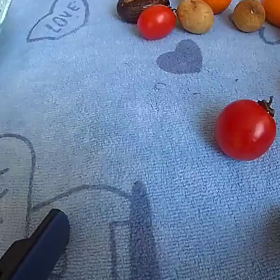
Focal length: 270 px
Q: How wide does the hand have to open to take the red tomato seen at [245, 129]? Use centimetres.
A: 3.0
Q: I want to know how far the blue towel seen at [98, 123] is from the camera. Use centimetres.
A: 14.1
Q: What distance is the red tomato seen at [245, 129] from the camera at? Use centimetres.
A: 11.4
